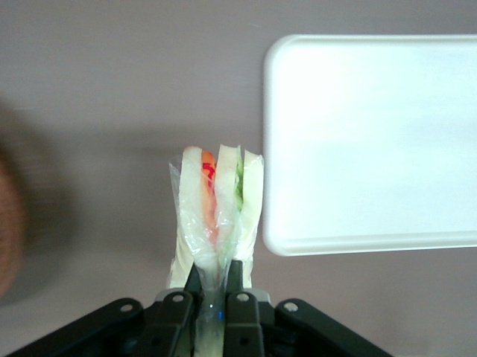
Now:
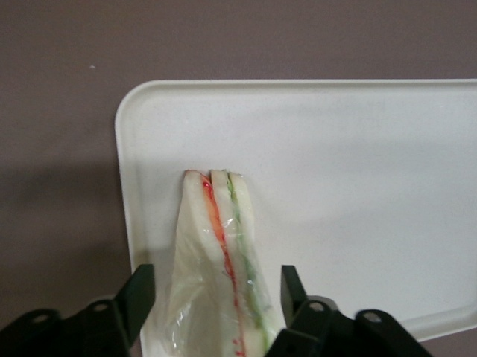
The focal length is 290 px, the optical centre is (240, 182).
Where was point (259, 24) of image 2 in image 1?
out of view
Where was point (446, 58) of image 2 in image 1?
out of view
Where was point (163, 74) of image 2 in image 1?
[300, 30]
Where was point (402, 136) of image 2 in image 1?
out of view
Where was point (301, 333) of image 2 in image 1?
on the gripper
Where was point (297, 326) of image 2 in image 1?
on the gripper
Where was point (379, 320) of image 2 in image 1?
on the gripper
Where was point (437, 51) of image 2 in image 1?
out of view
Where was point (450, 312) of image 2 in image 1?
out of view
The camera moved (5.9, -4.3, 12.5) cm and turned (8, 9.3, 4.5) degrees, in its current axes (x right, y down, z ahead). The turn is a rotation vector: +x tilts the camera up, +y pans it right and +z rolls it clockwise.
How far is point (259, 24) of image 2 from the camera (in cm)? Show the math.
In image 1: out of view, so can't triangulate
Estimated depth ≈ 23.1 cm
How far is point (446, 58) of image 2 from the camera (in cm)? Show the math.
In image 1: out of view, so can't triangulate
Estimated depth ≈ 27.7 cm
